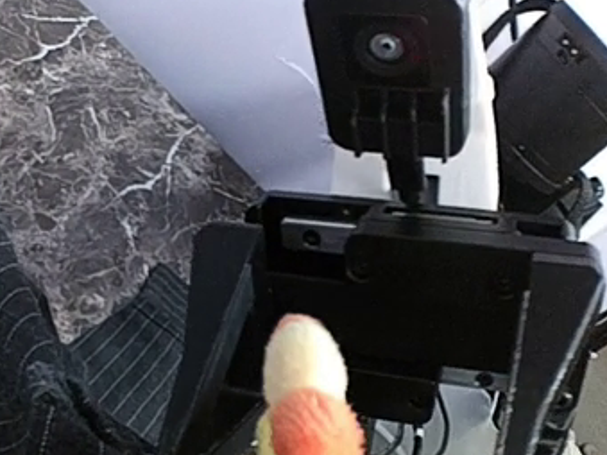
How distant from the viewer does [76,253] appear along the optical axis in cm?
41.3

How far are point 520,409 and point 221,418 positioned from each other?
0.078 m

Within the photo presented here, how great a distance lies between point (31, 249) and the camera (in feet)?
1.255

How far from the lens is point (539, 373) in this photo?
0.452ft

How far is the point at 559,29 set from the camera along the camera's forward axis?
0.208 meters

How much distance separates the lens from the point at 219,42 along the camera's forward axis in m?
0.674

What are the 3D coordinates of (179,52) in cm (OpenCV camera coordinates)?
(-14.2, -20.3, 68.6)

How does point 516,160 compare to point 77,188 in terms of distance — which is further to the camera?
point 77,188

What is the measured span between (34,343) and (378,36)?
7.93 inches

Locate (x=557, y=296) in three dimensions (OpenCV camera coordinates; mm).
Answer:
(65, 17, 148)

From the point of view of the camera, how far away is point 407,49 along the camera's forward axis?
0.137 metres

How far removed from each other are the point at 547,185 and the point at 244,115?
52.0 cm

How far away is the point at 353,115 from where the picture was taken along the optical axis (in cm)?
15.5

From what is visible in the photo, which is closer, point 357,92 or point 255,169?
point 357,92

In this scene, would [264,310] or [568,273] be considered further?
[264,310]

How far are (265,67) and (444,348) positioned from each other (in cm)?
54.8

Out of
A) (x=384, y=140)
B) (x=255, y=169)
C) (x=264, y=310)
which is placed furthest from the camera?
(x=255, y=169)

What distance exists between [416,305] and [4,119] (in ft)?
1.265

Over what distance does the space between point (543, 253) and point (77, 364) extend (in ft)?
0.952

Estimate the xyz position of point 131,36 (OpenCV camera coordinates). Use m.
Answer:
(-0.202, -0.227, 0.687)

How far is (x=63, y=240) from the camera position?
41.2 cm

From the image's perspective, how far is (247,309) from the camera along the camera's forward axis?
6.88 inches

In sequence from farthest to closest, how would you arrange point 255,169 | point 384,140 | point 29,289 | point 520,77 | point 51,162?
point 255,169 > point 51,162 > point 29,289 > point 520,77 > point 384,140
